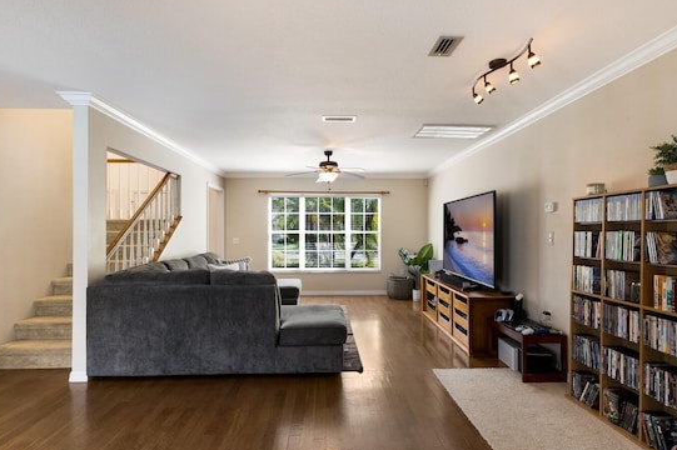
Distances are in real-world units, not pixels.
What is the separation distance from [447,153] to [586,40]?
3.72 meters

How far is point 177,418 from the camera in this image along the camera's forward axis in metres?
3.05

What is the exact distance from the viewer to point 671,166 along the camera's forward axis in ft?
7.93

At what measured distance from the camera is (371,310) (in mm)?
7060

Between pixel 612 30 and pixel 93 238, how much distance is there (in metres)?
4.43

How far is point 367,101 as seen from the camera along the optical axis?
388cm

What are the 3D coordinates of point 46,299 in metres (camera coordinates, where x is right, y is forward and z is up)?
(-3.33, 4.74, -0.85)

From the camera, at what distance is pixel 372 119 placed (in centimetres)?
447

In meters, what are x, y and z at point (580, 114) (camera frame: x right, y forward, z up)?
(2.09, 3.56, 0.96)

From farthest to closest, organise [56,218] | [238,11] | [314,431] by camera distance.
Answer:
[56,218] → [314,431] → [238,11]

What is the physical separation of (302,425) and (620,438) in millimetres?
2152

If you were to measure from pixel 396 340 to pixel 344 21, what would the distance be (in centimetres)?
385

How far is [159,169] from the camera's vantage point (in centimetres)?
545

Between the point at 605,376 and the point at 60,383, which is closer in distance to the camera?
the point at 605,376

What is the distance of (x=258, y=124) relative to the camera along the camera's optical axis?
4695mm

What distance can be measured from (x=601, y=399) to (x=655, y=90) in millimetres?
2212

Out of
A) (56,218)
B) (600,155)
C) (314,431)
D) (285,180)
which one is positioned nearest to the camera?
(314,431)

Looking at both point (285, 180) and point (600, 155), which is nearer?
point (600, 155)

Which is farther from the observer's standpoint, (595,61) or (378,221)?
(378,221)

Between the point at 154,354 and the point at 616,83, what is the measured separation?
178 inches

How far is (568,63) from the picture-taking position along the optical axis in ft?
9.92

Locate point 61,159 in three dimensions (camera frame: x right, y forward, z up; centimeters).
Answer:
(-341, 516, 81)

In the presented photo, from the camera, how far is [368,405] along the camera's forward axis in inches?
127
